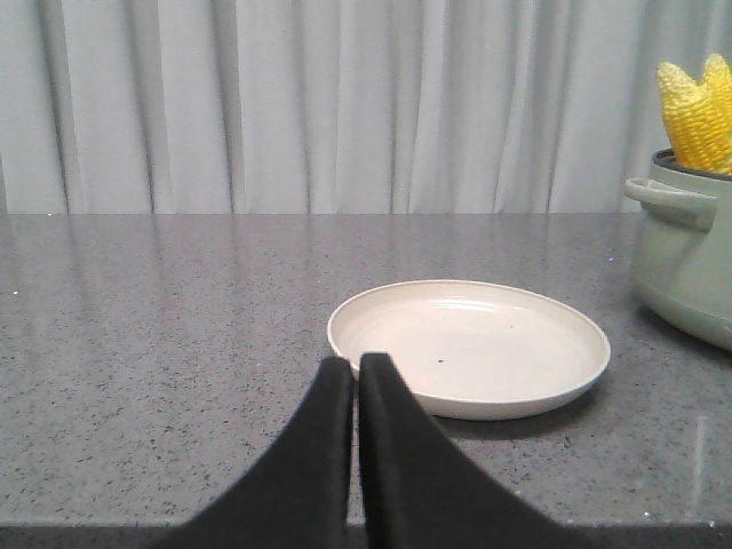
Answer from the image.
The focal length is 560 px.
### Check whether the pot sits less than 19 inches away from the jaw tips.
yes

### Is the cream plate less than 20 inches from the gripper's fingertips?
yes

